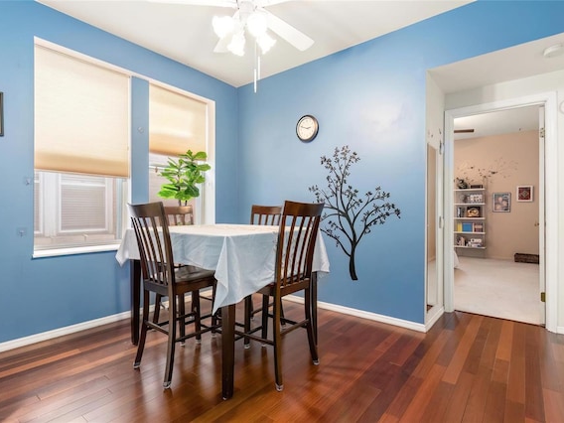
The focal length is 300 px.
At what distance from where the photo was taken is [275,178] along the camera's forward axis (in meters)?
3.82

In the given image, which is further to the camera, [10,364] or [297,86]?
[297,86]

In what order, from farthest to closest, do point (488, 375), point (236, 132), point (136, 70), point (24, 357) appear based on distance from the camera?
1. point (236, 132)
2. point (136, 70)
3. point (24, 357)
4. point (488, 375)

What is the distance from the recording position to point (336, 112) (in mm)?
3249

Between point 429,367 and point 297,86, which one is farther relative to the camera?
point 297,86

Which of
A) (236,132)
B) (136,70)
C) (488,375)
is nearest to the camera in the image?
(488,375)

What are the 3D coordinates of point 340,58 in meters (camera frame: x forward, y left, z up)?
(3.19, -0.62, 1.63)

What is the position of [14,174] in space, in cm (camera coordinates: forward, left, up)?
(243, 205, 29)

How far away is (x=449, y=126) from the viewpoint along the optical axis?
3.16 m

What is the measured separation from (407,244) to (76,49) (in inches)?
135

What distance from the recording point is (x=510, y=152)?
6288mm

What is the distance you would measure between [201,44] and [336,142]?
1706 millimetres

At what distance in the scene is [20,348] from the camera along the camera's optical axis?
7.95 ft

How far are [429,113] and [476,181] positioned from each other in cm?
512

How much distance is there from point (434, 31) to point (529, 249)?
5.70 meters

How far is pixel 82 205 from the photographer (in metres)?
3.03

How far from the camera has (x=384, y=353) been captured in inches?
87.8

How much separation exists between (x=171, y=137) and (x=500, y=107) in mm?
3488

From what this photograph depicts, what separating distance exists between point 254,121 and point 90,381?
3.21 metres

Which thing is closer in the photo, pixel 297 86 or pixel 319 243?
pixel 319 243

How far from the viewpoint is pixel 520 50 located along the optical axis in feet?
7.46

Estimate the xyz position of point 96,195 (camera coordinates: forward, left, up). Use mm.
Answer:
(3117, 1841, 164)

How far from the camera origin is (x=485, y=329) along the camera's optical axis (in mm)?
2635
